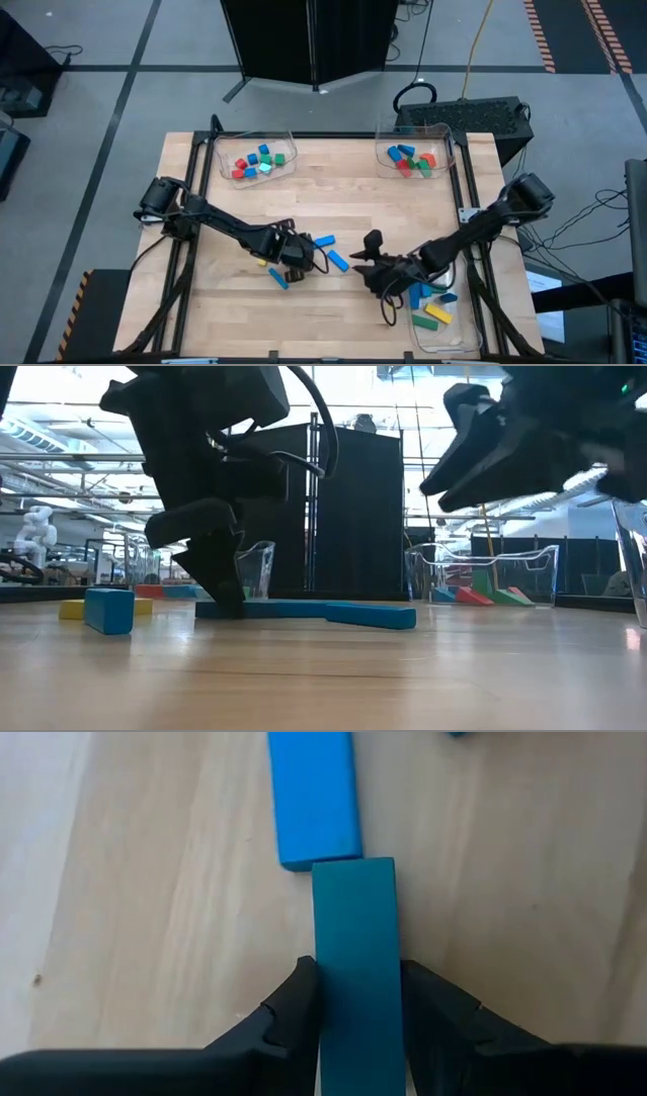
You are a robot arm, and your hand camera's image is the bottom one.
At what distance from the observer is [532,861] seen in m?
0.104

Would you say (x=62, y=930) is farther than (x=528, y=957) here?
Yes

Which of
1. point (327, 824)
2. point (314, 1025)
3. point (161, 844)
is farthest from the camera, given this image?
point (161, 844)

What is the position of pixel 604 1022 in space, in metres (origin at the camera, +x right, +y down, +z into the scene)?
(0.081, 0.031, 0.100)

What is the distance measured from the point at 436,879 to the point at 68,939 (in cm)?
12.9

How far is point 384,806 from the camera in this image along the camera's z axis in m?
0.111

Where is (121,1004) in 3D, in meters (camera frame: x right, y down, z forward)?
(-0.071, 0.032, 0.121)

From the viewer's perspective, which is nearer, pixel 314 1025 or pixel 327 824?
pixel 314 1025

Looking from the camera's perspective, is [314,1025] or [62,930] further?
[62,930]

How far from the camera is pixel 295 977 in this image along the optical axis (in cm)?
9.2

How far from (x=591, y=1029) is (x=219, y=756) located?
0.470 ft

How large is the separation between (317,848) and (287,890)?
19mm

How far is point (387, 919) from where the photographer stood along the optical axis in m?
0.096

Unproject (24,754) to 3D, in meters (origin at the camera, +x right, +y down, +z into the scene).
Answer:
(-0.111, -0.059, 0.131)

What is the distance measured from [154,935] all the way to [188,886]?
0.021 meters

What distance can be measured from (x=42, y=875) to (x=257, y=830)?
8.3cm

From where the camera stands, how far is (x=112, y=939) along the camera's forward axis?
0.403 feet

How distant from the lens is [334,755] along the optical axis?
0.101 m

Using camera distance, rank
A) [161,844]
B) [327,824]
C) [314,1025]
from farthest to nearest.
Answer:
[161,844] → [327,824] → [314,1025]

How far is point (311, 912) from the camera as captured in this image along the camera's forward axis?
0.113 meters

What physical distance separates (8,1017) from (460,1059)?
0.512 feet

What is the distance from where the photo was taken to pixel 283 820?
0.103 meters

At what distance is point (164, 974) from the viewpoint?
0.392 feet
